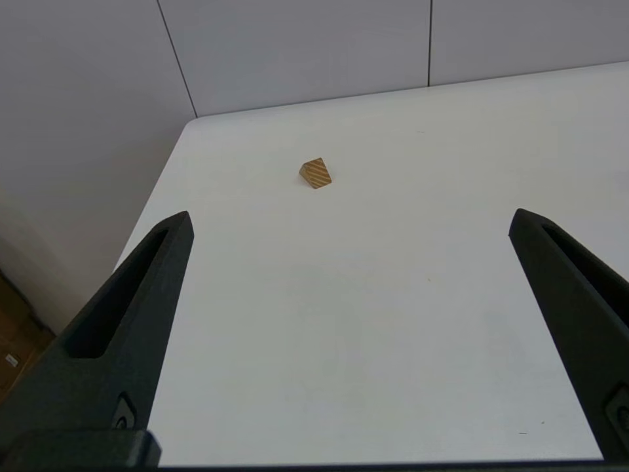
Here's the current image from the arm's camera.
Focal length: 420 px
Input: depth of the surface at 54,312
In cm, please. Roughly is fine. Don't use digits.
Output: one hundred thirteen centimetres
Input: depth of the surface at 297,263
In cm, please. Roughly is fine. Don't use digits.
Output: forty-two centimetres
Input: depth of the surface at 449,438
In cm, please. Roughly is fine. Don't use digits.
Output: twenty-eight centimetres
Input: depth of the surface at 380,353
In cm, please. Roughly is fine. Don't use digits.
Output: thirty-three centimetres
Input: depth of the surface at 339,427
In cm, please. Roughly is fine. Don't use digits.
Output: twenty-nine centimetres
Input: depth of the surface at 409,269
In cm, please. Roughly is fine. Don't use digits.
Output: forty centimetres
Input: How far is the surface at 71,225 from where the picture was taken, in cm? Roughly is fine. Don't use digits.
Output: eighty-seven centimetres
